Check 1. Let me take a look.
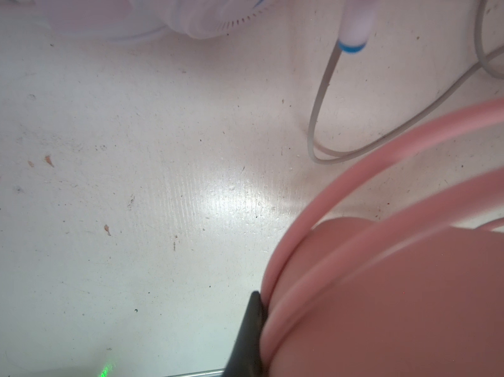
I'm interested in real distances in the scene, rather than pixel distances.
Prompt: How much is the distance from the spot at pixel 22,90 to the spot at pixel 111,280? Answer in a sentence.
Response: Between the spot at pixel 22,90 and the spot at pixel 111,280, the distance is 0.16 meters.

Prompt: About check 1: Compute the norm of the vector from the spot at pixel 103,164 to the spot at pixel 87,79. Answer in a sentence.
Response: The straight-line distance between the spot at pixel 103,164 and the spot at pixel 87,79 is 0.06 meters.

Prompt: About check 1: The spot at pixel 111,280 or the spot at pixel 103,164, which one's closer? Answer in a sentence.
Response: Depth-wise, of the spot at pixel 103,164 and the spot at pixel 111,280, the nearer is the spot at pixel 103,164.

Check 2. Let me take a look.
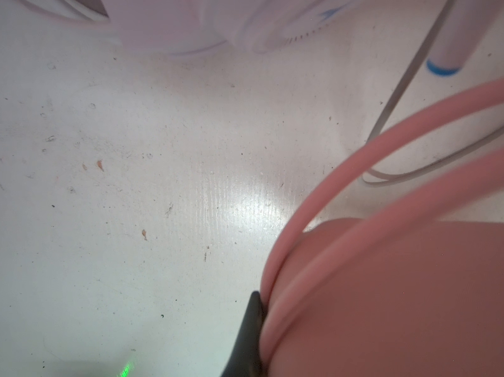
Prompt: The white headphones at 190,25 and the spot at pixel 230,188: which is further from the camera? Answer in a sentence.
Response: When the white headphones at 190,25 and the spot at pixel 230,188 are compared by camera distance, the farther is the spot at pixel 230,188.

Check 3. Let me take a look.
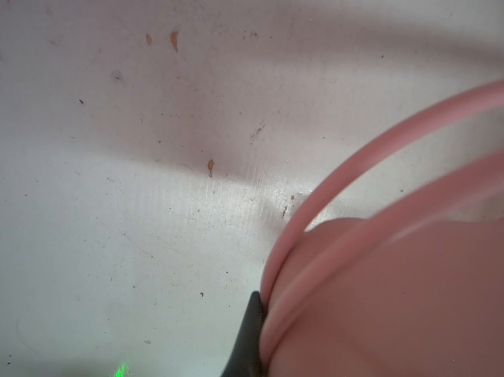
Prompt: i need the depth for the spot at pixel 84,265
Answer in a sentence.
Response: Along the camera's viewing axis, the spot at pixel 84,265 is 0.16 meters out.

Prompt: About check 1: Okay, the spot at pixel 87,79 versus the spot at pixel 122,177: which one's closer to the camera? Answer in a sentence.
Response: In the comparison between the spot at pixel 87,79 and the spot at pixel 122,177, the closer to the camera is the spot at pixel 87,79.

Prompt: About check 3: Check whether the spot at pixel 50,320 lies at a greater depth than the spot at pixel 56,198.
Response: yes

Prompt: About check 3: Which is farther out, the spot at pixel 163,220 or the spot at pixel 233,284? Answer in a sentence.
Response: Of the spot at pixel 163,220 and the spot at pixel 233,284, the camera is farther from the spot at pixel 233,284.

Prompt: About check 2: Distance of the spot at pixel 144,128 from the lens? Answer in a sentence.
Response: The distance from the camera to the spot at pixel 144,128 is 0.16 meters.

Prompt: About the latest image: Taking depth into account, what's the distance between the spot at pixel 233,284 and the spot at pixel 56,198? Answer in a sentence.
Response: Measured in 3D, the distance from the spot at pixel 233,284 to the spot at pixel 56,198 is 0.13 meters.

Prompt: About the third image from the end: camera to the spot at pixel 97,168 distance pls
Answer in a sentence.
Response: The spot at pixel 97,168 has a depth from the camera of 0.17 meters.

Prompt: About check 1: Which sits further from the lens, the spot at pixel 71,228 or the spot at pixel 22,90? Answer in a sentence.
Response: Of the spot at pixel 22,90 and the spot at pixel 71,228, the one farther from the camera is the spot at pixel 71,228.

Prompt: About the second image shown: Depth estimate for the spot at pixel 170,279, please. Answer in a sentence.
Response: The camera's distance to the spot at pixel 170,279 comes out to 0.22 meters.

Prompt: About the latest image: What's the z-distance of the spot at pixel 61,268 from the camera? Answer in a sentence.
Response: The camera is separated from the spot at pixel 61,268 by 0.16 meters.

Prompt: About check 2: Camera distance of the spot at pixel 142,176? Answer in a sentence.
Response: The spot at pixel 142,176 is at a depth of 0.17 meters.

